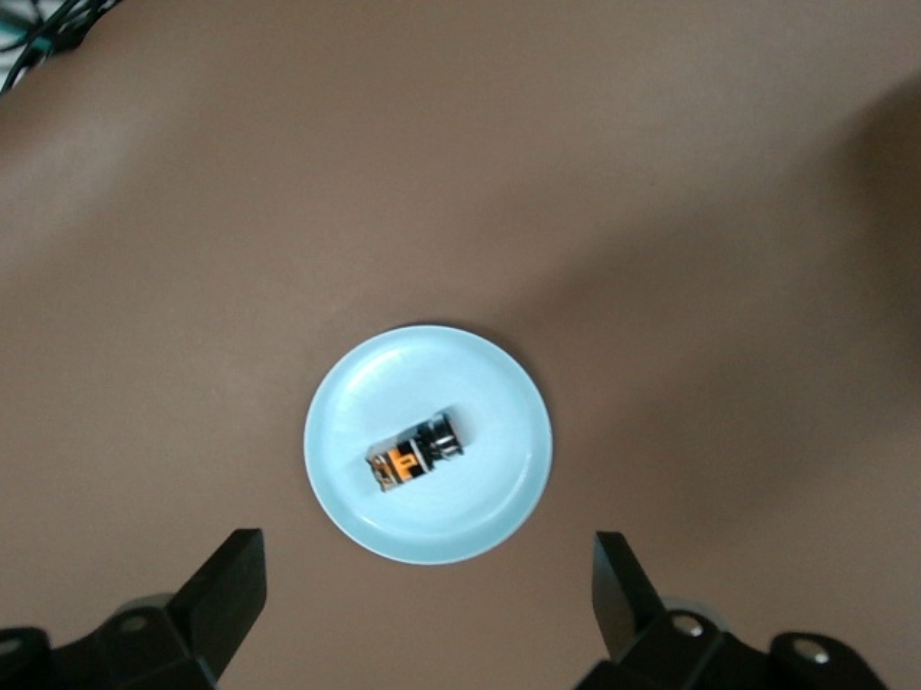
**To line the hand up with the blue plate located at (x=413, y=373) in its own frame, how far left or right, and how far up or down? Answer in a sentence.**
In gripper coordinates, pointing the fingers straight at the blue plate located at (x=413, y=373) calls for a shift of 2.9 cm left and 2.3 cm up.

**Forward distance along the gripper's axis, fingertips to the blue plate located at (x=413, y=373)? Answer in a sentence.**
For the fingertips to be even with the blue plate located at (x=413, y=373), the arm must advance 25.9 cm.

